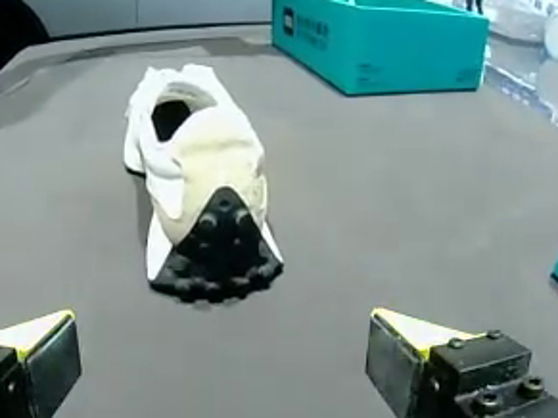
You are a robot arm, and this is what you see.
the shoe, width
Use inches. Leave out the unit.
3.0
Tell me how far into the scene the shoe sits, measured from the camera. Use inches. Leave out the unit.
8.7
